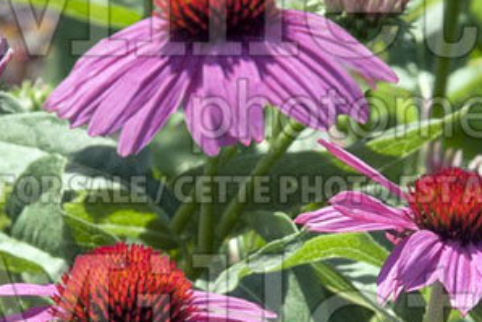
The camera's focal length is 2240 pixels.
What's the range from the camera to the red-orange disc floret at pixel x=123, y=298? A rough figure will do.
Close to 54 cm.

